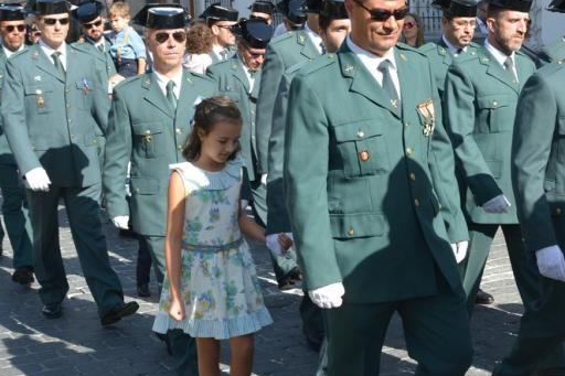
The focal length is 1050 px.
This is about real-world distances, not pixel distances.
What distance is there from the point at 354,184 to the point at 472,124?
66.5 inches

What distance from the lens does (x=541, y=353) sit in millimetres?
4744

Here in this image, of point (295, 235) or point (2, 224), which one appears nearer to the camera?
point (295, 235)

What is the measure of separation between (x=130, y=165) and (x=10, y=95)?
4.73 feet

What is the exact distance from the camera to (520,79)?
5.73 m

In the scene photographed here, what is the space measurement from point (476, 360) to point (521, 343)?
46.8 inches

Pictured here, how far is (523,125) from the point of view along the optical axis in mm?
4695

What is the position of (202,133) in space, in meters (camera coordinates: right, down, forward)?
(-0.37, -0.25, 4.97)

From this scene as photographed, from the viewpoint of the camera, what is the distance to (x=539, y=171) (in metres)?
4.60

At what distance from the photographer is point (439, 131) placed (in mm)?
4253

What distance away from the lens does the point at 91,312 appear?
300 inches

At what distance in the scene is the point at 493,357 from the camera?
597 cm

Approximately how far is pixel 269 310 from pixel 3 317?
1875 mm

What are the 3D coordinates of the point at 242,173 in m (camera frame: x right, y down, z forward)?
(-0.19, -0.07, 5.19)

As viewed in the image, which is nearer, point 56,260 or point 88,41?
point 56,260

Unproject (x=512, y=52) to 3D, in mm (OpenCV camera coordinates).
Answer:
(1278, -755, 5755)

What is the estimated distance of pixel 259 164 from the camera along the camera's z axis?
23.7ft

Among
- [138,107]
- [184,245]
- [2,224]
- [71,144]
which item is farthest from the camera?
[2,224]

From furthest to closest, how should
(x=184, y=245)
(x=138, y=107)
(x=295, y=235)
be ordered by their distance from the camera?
(x=138, y=107)
(x=184, y=245)
(x=295, y=235)

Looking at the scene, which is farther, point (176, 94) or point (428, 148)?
point (176, 94)

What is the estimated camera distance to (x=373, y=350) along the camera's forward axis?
13.5 feet

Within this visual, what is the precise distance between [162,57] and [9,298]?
2937 millimetres

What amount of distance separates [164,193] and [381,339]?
7.42 feet
